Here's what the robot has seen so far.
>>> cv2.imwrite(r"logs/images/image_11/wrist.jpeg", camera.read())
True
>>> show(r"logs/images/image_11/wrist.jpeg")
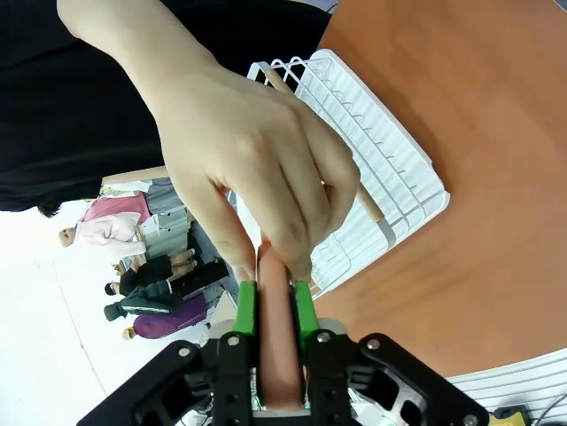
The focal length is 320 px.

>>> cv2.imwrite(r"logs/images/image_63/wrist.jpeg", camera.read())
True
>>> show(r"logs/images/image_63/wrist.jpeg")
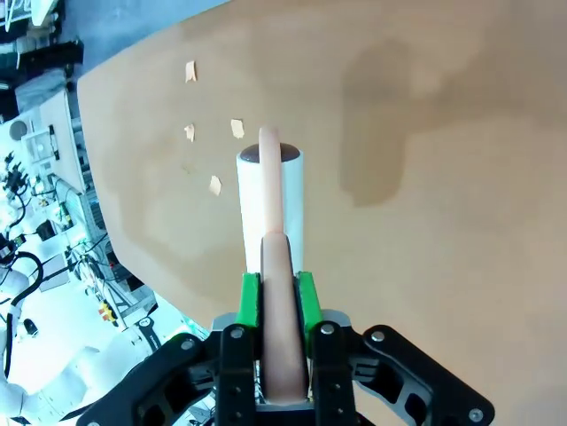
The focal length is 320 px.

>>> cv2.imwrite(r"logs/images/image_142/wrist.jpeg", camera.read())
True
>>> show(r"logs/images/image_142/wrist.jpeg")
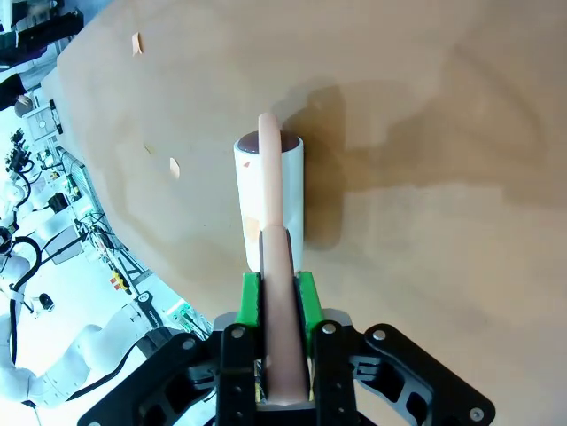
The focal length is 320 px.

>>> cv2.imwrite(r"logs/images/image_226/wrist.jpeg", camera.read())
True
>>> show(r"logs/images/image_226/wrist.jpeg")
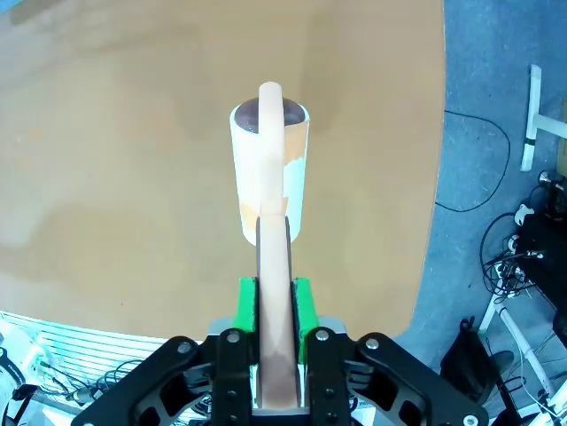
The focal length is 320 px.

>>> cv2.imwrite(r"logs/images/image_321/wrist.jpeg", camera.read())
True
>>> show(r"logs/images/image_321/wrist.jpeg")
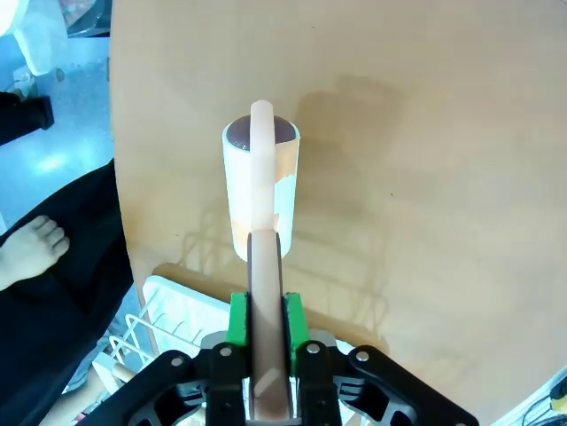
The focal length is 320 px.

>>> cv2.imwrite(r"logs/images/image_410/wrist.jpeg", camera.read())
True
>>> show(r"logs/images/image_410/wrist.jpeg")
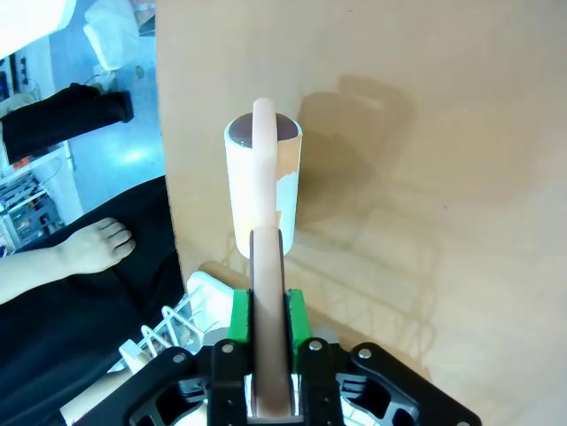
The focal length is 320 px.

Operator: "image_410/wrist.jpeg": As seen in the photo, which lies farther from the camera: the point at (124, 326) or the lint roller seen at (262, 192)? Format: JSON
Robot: {"answer": "point at (124, 326)"}
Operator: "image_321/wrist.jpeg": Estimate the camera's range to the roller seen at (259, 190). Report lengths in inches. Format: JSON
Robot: {"answer_in": 6.2}
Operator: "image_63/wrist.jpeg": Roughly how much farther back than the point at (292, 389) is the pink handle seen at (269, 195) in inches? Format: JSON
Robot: {"answer_in": 2.3}
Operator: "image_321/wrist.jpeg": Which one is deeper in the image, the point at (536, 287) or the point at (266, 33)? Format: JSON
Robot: {"answer": "point at (536, 287)"}
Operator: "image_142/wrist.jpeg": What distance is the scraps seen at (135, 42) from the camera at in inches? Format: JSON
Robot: {"answer_in": 12.1}
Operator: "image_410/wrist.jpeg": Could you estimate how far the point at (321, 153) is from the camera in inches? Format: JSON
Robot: {"answer_in": 8.9}
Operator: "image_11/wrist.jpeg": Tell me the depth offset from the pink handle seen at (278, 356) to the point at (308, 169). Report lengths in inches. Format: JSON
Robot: {"answer_in": 3.1}
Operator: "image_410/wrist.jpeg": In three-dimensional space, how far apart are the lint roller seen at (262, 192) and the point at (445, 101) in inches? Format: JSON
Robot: {"answer_in": 4.5}
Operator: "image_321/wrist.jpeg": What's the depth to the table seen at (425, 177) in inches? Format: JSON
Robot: {"answer_in": 8.6}
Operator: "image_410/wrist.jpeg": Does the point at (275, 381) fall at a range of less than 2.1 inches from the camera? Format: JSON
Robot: {"answer": false}
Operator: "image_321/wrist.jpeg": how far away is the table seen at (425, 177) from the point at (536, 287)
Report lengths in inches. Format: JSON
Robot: {"answer_in": 6.3}
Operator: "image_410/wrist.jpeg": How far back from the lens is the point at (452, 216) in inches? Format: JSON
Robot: {"answer_in": 7.5}
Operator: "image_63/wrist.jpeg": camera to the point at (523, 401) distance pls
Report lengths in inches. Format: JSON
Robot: {"answer_in": 9.1}
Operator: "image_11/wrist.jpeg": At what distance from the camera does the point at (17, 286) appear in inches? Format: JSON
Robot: {"answer_in": 128.9}
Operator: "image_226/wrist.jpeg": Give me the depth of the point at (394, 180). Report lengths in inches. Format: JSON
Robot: {"answer_in": 14.8}
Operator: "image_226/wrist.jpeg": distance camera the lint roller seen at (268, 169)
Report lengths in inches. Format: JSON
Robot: {"answer_in": 6.2}
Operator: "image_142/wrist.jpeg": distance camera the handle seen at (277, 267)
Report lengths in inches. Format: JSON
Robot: {"answer_in": 6.0}
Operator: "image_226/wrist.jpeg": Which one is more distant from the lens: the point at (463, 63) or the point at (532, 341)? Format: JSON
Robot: {"answer": "point at (532, 341)"}
